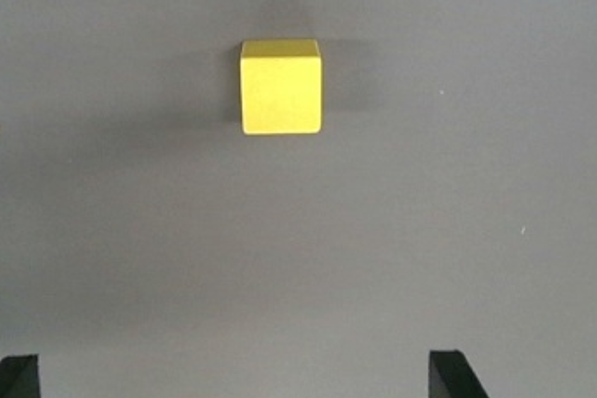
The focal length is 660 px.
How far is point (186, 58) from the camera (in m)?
0.452
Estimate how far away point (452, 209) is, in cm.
49.1
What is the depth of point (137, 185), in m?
0.485
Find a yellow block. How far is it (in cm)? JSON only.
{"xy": [282, 84], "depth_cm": 40.8}
